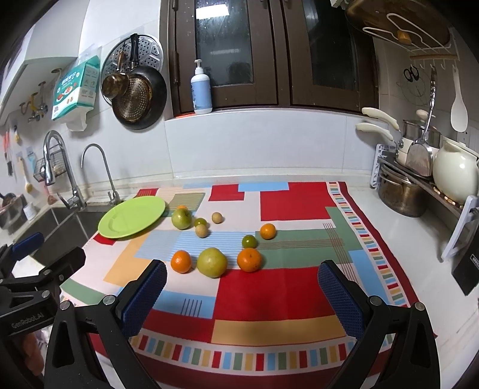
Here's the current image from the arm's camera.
I'm curious, is the orange near (248, 259) wider than 10 cm? (yes/no)
no

From the camera's view, to reach the green plate near (133, 215), which way must the orange near (248, 259) travel horizontally?
left

Looking through the camera, how would the big yellow-green fruit near (212, 264) have to move, left/right, up/down and forward/back, to end up at the large green fruit near (182, 217)?
8.9 cm left; 6.3 cm up; 12.7 cm forward

With the gripper fingers opening to 10 cm, is the large green fruit near (182, 217) narrow enough to fit between them? (yes/no)
yes

Tell me: is the green plate near (133, 215) closer to or farther from the camera than the big yellow-green fruit near (212, 264)?
farther

